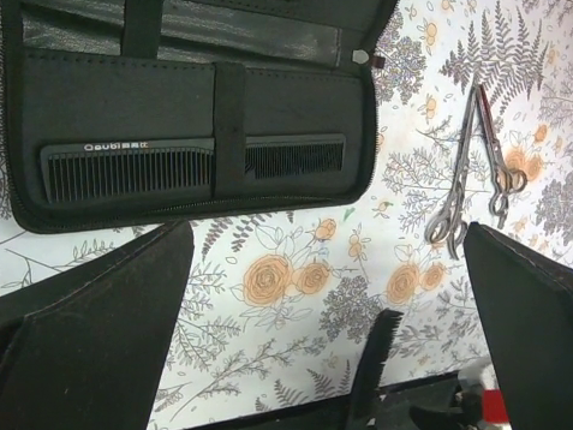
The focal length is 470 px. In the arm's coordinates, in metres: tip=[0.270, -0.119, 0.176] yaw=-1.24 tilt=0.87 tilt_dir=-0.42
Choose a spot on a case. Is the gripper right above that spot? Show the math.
Case: at (194, 27)
Spot straight below the gripper: (166, 150)
Offset right in the picture ≈ 0.020 m
Offset up in the picture ≈ 0.065 m
Picture right, in the arm's axes = (cos(yaw), sin(yaw)) = (cos(-1.24), sin(-1.24)) = (0.325, -0.946)
Picture up, in the arm's axes = (-sin(yaw), cos(yaw)) = (0.946, 0.325)
Move = offset right · picture right + offset up · picture up = 0.020 · (0.325, -0.946) + 0.065 · (0.946, 0.325) = (0.068, 0.002) m
Goal = tip + move = (0.270, -0.119) + (0.068, 0.002) = (0.338, -0.117) m
Length of the move = √(0.068² + 0.002²) = 0.068 m
Lined up (within 0.02 m)? 0.068 ≥ 0.02, so no
